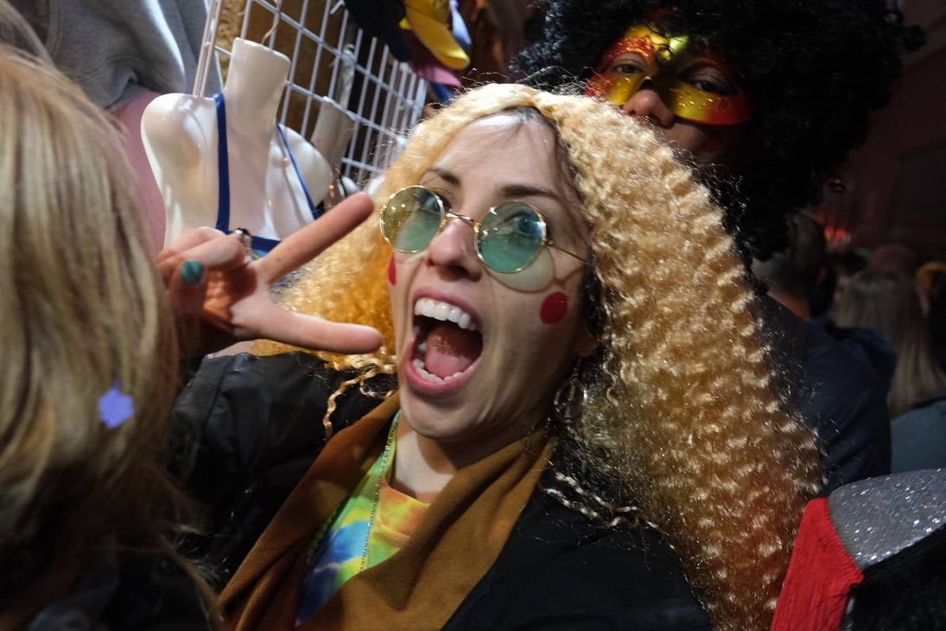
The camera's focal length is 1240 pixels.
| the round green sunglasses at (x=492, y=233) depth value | 80.0 centimetres. |
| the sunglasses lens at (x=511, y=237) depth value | 79.8 centimetres. |
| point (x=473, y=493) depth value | 77.6 centimetres. |
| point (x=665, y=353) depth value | 82.6 centimetres. |
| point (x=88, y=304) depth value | 56.4 centimetres. |
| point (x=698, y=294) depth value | 83.9 centimetres. |
